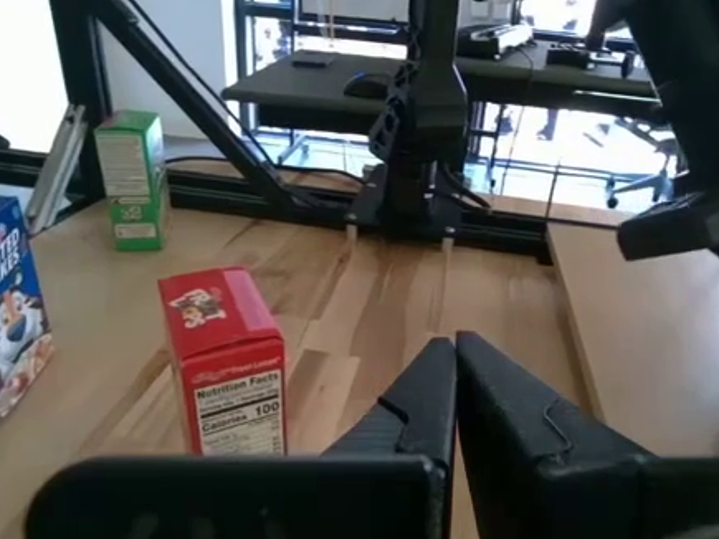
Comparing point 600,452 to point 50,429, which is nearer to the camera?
point 600,452

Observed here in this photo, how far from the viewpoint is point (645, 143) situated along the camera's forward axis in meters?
3.212

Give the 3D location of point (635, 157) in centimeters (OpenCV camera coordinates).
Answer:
(176.7, -71.4, 326.3)

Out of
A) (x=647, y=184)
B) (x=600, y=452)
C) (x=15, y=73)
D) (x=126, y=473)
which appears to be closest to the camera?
(x=126, y=473)

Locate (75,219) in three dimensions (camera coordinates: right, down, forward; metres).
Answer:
(-0.307, -0.055, 0.609)

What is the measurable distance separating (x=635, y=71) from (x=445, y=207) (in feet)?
1.692

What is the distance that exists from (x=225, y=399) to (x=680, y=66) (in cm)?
28.1

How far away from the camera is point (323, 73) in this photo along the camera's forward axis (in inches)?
43.55

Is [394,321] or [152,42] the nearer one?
[394,321]

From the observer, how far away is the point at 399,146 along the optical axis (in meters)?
0.550

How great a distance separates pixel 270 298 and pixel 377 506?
0.453 m

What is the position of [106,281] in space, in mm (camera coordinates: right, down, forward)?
(-223, 11, 496)

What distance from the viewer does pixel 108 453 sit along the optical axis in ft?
1.078

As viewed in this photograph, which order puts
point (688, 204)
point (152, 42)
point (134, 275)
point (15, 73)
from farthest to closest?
point (15, 73) > point (152, 42) > point (134, 275) > point (688, 204)

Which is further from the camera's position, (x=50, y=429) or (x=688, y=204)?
(x=50, y=429)

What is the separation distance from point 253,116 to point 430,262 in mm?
555

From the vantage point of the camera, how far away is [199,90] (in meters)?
0.617

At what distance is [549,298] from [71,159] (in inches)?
20.89

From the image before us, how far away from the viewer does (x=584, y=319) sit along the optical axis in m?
0.392

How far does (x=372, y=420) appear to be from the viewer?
0.068 metres

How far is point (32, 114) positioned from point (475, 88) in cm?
233.5

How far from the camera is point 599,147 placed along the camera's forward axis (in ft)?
10.859

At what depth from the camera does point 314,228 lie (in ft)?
2.010
